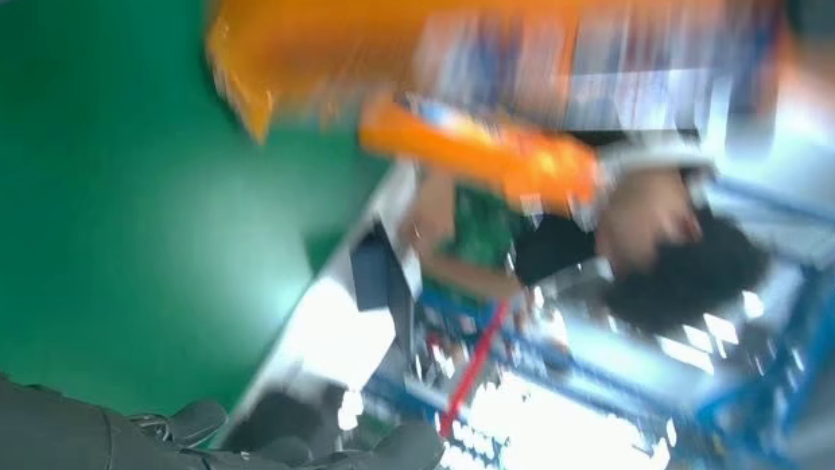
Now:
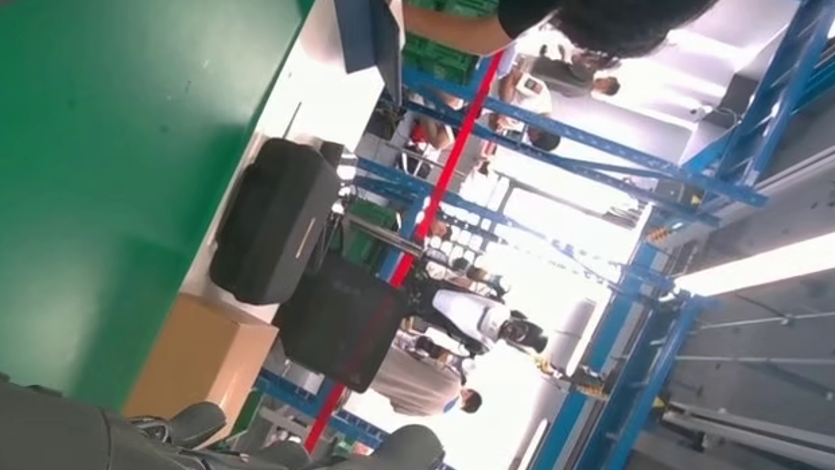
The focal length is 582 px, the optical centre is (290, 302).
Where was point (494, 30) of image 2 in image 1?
[509, 278]
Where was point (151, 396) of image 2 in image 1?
out of view
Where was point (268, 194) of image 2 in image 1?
[260, 439]
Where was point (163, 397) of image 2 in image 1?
out of view
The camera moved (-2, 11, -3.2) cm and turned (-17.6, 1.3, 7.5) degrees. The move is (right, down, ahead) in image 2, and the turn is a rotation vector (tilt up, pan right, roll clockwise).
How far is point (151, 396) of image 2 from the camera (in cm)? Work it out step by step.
Match in image 1: out of view, so can't triangulate
Depth ≈ 86.4 cm
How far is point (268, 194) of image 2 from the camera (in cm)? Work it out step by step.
Match in image 1: (260, 439)
Lens distortion: small
With the camera's turn undone = (260, 439) rotated by (17.6, -1.3, -7.5) degrees = (254, 262)
Shift in y = 262 - 194 = 68 px
Pixels from centre = 262 - 302 = -40 px
Depth = (focal length * move down - pixels from centre * move ahead) / shift = (582 * 11 - (-40) * (-3.2)) / 68 = (6402 - 128) / 68 = 6274 / 68 = 92.3 cm
